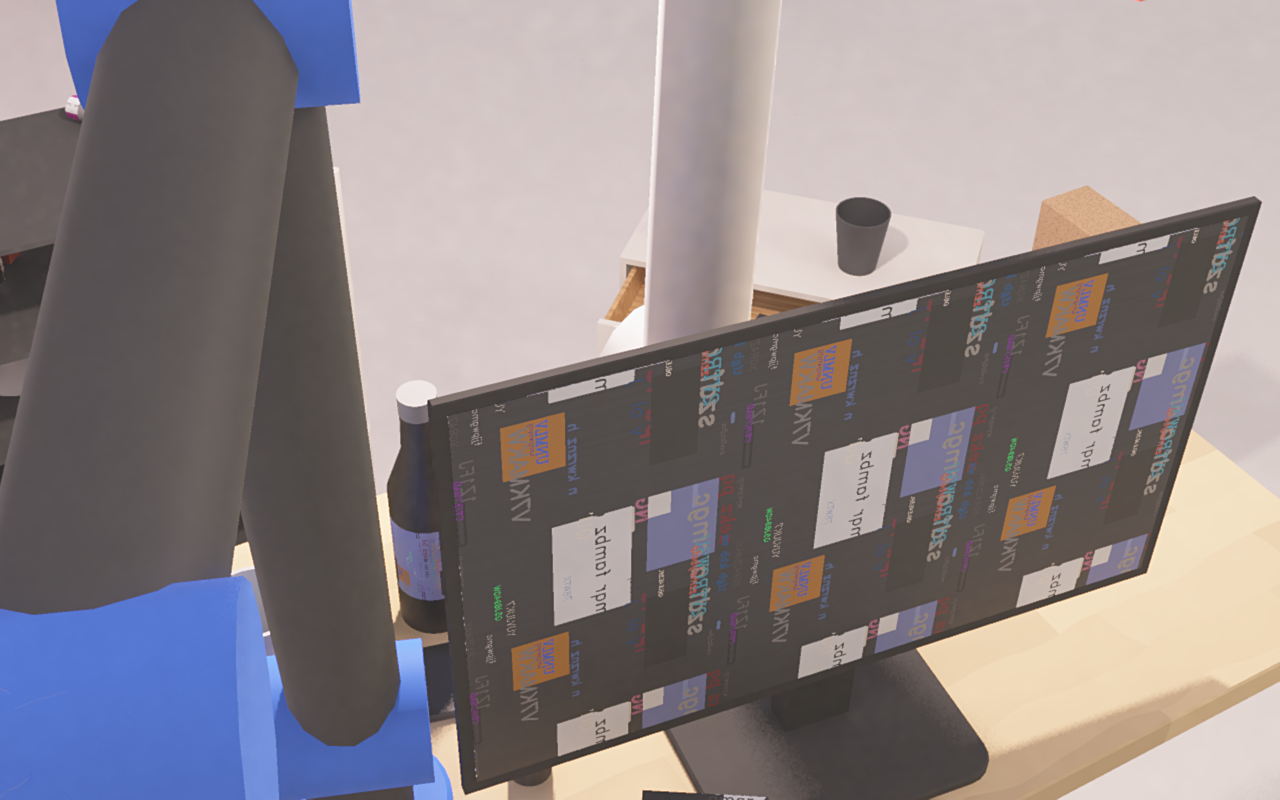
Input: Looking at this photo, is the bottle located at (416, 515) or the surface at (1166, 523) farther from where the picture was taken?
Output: surface at (1166, 523)
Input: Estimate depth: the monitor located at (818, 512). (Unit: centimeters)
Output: 108.3
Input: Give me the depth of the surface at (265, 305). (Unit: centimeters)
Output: 57.3
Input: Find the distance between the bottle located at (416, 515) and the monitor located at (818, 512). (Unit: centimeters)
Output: 33.2
